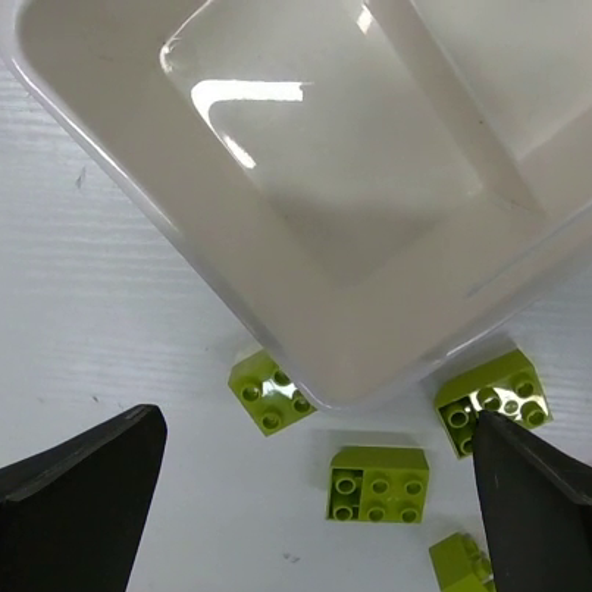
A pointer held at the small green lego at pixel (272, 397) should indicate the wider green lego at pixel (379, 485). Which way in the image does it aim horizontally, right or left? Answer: right
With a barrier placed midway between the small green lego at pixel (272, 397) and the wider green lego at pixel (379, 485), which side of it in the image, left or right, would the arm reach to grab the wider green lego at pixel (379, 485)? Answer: right
